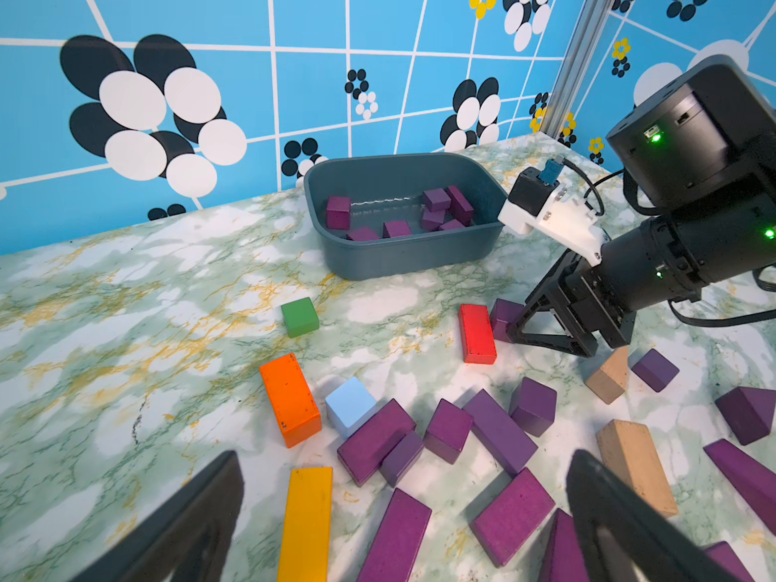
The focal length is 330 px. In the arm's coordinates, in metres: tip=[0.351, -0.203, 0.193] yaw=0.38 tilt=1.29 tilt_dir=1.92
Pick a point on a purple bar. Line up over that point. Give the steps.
Purple bar: pixel (396, 543)
Spot straight below the gripper: (371, 571)
Gap right in the image ≈ 0.016 m
Gap up in the image ≈ 0.014 m
Image right, in the arm's axes = (cos(yaw), sin(yaw)) = (cos(0.38), sin(0.38)) = (0.929, 0.371)
Image up, in the arm's axes = (-sin(yaw), cos(yaw)) = (-0.371, 0.929)
Move = gap right × image right + gap up × image up = 0.016 × (0.929, 0.371) + 0.014 × (-0.371, 0.929) = (0.010, 0.019) m
New position = tip + move = (0.351, -0.203) + (0.010, 0.019) = (0.361, -0.184) m
Distance to move = √(0.010² + 0.019²) = 0.021 m
Lined up before moving (within 0.02 m)? 0.021 ≥ 0.02, so no
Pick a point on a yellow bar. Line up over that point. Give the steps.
Yellow bar: pixel (304, 555)
Spot straight below the gripper: (371, 571)
Gap right in the image ≈ -0.043 m
Gap up in the image ≈ 0.006 m
Image right, in the arm's axes = (cos(yaw), sin(yaw)) = (cos(0.38), sin(0.38)) = (0.929, 0.371)
Image up, in the arm's axes = (-sin(yaw), cos(yaw)) = (-0.371, 0.929)
Move = gap right × image right + gap up × image up = -0.043 × (0.929, 0.371) + 0.006 × (-0.371, 0.929) = (-0.042, -0.010) m
New position = tip + move = (0.351, -0.203) + (-0.042, -0.010) = (0.309, -0.213) m
Distance to move = √((-0.042)² + (-0.010)²) = 0.043 m
Lined up before moving (within 0.02 m)? 0.043 ≥ 0.02, so no
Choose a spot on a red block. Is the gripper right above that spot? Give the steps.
Red block: pixel (479, 347)
Spot straight below the gripper: (371, 571)
Gap right in the image ≈ 0.097 m
Gap up in the image ≈ 0.162 m
Image right, in the arm's axes = (cos(yaw), sin(yaw)) = (cos(0.38), sin(0.38)) = (0.929, 0.371)
Image up, in the arm's axes = (-sin(yaw), cos(yaw)) = (-0.371, 0.929)
Move = gap right × image right + gap up × image up = 0.097 × (0.929, 0.371) + 0.162 × (-0.371, 0.929) = (0.030, 0.186) m
New position = tip + move = (0.351, -0.203) + (0.030, 0.186) = (0.381, -0.017) m
Distance to move = √(0.030² + 0.186²) = 0.188 m
Lined up (within 0.02 m)? 0.188 ≥ 0.02, so no
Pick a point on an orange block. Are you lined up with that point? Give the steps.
Orange block: pixel (287, 389)
Spot straight below the gripper: (371, 571)
Gap right in the image ≈ -0.072 m
Gap up in the image ≈ 0.102 m
Image right, in the arm's axes = (cos(yaw), sin(yaw)) = (cos(0.38), sin(0.38)) = (0.929, 0.371)
Image up, in the arm's axes = (-sin(yaw), cos(yaw)) = (-0.371, 0.929)
Move = gap right × image right + gap up × image up = -0.072 × (0.929, 0.371) + 0.102 × (-0.371, 0.929) = (-0.105, 0.068) m
New position = tip + move = (0.351, -0.203) + (-0.105, 0.068) = (0.246, -0.135) m
Distance to move = √((-0.105)² + 0.068²) = 0.125 m
Lined up (within 0.02 m)? 0.125 ≥ 0.02, so no
